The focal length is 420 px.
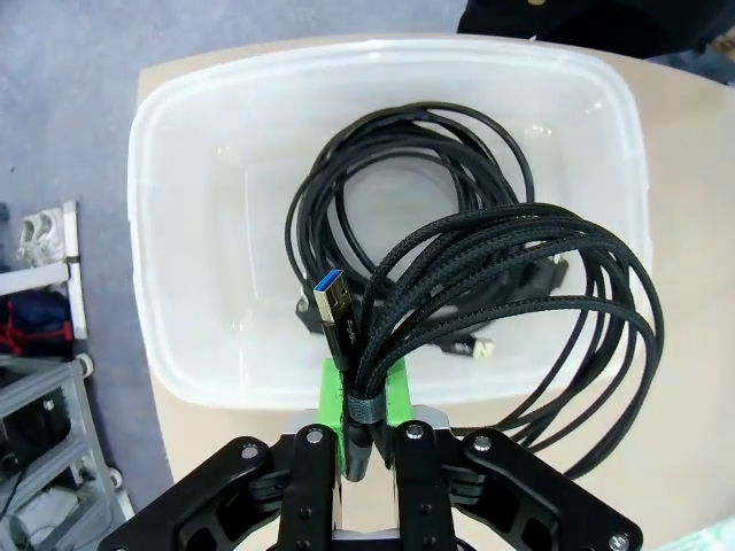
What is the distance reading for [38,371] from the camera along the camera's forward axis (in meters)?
1.12

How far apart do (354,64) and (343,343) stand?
0.601 ft

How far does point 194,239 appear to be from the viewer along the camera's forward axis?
0.31 meters

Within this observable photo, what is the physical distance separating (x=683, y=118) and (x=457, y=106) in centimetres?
26.6

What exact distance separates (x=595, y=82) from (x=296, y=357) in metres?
0.29

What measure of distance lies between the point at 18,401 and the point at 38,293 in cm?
44.1

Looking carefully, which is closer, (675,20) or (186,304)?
(186,304)

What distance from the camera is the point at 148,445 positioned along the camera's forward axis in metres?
1.35

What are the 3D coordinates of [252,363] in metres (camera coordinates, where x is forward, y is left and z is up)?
(0.297, 0.085, -0.060)

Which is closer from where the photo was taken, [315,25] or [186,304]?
[186,304]

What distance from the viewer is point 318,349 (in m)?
0.32

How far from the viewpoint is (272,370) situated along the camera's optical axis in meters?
0.28

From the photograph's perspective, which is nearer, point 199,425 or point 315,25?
point 199,425

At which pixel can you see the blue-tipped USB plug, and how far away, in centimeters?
(335,301), 13.5 centimeters

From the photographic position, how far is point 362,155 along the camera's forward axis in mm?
282

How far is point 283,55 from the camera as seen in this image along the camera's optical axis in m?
0.22

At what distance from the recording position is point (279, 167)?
0.33 metres

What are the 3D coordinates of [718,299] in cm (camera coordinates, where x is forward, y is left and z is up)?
(33.9, -38.6, -1.8)

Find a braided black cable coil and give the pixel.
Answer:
(517,311)
